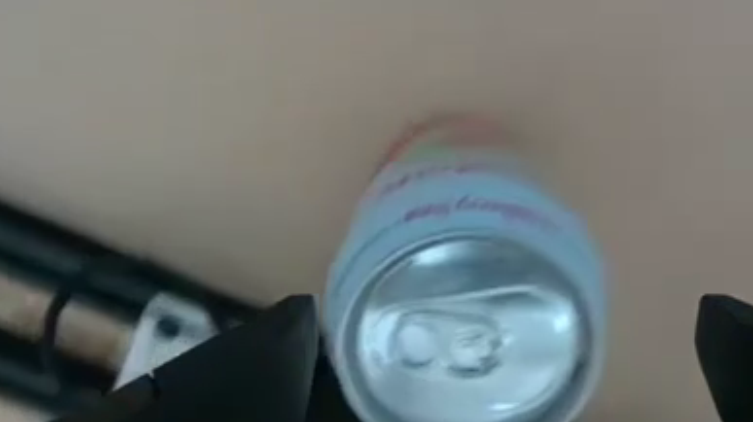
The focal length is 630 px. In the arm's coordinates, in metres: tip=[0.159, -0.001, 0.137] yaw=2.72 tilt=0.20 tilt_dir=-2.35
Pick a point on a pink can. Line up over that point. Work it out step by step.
Pink can: at (460, 319)
Where the gripper would land: (486, 278)
Gap right in the image ~ -0.005 m
Gap up in the image ~ -0.010 m
Image right, in the arm's axes = (cos(yaw), sin(yaw)) = (cos(2.72), sin(2.72)) = (-0.912, 0.409)
Image up, in the arm's axes = (-sin(yaw), cos(yaw)) = (-0.409, -0.912)
Move = gap right * image right + gap up * image up = -0.005 * (-0.912, 0.409) + (-0.010) * (-0.409, -0.912) = (0.009, 0.007) m
Target = tip + move = (0.159, -0.001) + (0.009, 0.007) = (0.168, 0.006) m
Distance to move = sqrt(0.009**2 + 0.007**2) = 0.011 m
Lined up before the move (within 0.02 m)? 0.011 < 0.02, so yes
